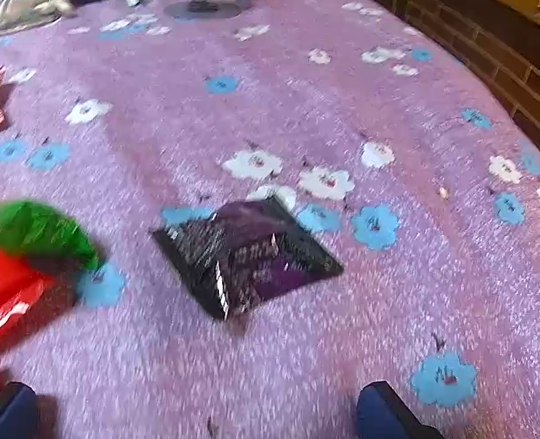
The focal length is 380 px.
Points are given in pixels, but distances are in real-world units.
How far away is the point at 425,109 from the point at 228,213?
17.8 centimetres

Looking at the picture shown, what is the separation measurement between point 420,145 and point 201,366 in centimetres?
17.6

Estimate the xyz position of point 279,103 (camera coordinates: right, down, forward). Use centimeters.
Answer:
(0.8, -7.1, 22.9)

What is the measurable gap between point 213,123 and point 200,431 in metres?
0.158

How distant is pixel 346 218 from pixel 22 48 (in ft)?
1.064

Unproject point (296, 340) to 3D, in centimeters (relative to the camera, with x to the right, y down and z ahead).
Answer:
(1.0, 3.9, 12.3)

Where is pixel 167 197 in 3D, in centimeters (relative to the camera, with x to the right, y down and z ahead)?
(-4.4, -1.0, 16.2)

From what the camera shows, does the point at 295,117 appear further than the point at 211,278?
Yes

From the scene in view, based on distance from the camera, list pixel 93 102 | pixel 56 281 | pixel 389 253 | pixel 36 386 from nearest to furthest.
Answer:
pixel 36 386
pixel 56 281
pixel 389 253
pixel 93 102

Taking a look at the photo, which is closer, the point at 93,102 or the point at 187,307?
the point at 187,307

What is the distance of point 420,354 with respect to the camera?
124 millimetres

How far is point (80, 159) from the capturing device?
0.570ft

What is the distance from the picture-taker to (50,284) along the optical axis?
11.3cm

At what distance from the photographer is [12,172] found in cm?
16.3

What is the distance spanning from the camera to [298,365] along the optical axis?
11.6cm

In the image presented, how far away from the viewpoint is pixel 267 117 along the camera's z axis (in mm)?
217

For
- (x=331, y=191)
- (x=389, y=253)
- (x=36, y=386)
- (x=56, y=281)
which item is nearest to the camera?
(x=36, y=386)

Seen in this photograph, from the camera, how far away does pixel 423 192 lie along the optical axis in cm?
18.5

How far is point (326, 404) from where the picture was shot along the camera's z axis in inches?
4.23

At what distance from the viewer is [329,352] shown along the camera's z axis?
12.1 cm

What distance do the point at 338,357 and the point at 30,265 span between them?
0.111m

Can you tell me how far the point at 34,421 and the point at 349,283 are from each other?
11.9 cm

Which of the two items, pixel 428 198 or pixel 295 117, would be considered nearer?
pixel 428 198
